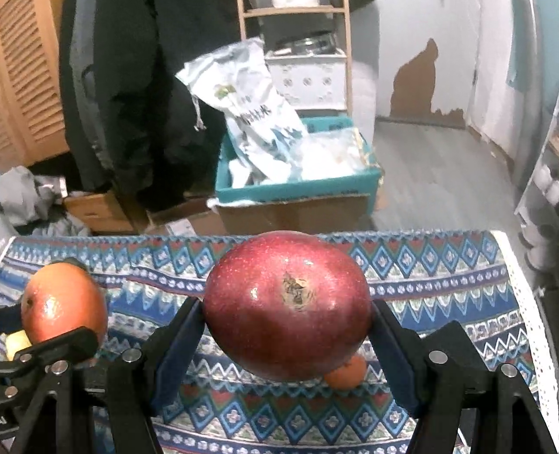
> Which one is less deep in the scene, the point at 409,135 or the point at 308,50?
point at 308,50
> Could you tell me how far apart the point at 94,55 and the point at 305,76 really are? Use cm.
54.8
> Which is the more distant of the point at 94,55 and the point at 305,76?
point at 305,76
